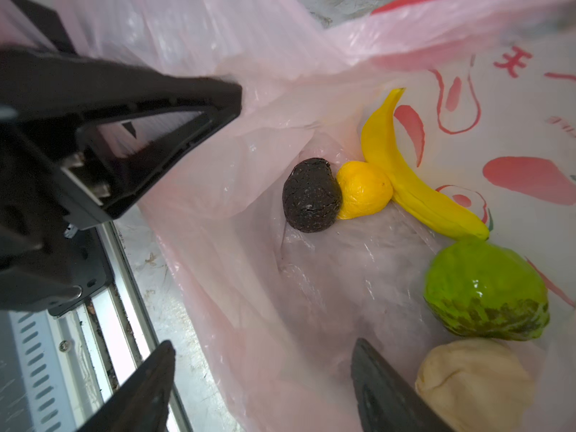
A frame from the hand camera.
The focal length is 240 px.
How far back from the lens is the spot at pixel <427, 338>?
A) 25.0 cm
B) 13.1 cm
A

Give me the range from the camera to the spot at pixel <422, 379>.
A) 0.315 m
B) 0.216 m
B

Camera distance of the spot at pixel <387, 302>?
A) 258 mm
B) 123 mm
A

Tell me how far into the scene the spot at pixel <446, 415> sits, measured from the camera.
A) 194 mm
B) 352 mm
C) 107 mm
A

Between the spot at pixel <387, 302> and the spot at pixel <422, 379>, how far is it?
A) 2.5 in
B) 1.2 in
A

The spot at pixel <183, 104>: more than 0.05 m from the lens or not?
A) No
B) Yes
B

